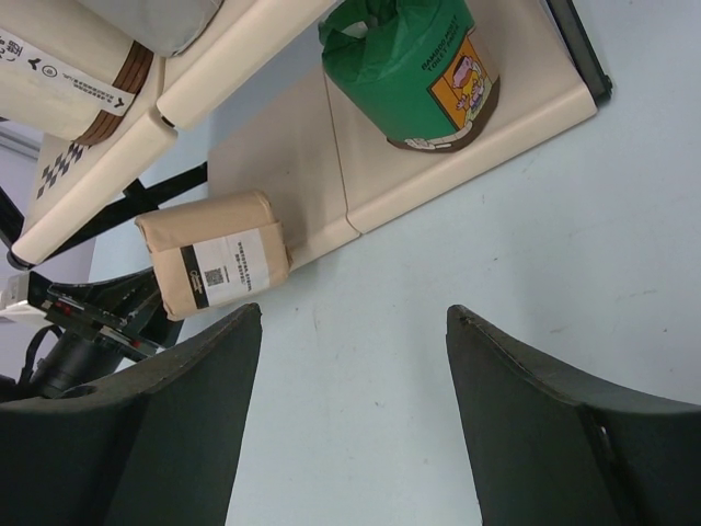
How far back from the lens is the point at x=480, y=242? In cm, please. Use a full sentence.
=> The estimated depth of the point at x=480, y=242 from the camera is 36.0 cm.
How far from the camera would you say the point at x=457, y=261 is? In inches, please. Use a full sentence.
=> The point at x=457, y=261 sits 14.5 in from the camera.
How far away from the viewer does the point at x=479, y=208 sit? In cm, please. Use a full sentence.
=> The point at x=479, y=208 has a depth from the camera of 36.9 cm.
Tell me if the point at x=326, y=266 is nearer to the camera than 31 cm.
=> no
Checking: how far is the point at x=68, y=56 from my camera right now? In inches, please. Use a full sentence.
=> The point at x=68, y=56 is at a depth of 10.9 in.
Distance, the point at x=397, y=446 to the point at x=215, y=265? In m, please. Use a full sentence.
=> A straight line from the point at x=397, y=446 to the point at x=215, y=265 would be 0.223 m long.
